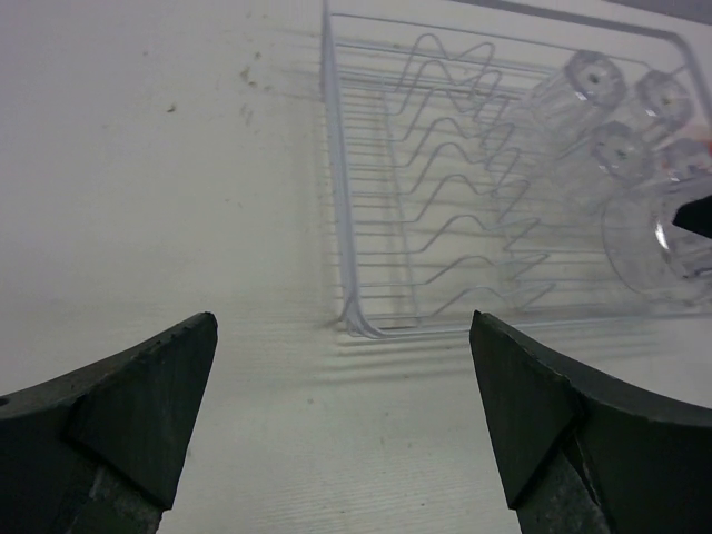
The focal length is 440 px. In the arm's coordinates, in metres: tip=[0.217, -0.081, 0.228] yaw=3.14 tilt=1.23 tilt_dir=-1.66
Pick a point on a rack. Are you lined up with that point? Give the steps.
Rack: at (448, 230)
Going straight down, the gripper lands at: (280, 398)
Error right in the picture ≈ 0.158 m
Error up in the picture ≈ 0.166 m
Picture right, in the arm's axes = (cos(yaw), sin(yaw)) = (cos(3.14), sin(3.14)) = (-1.000, 0.002)
Picture up, in the arm's axes = (-sin(yaw), cos(yaw)) = (-0.002, -1.000)
Move = error right × picture right + error up × picture up = 0.158 × (-1.000, 0.002) + 0.166 × (-0.002, -1.000) = (-0.158, -0.166) m
Goal = tip + move = (0.217, -0.081) + (-0.158, -0.166) = (0.059, -0.247) m
Length of the move = √((-0.158)² + (-0.166)²) = 0.229 m
Lined up (within 0.02 m)? 0.229 ≥ 0.02, so no
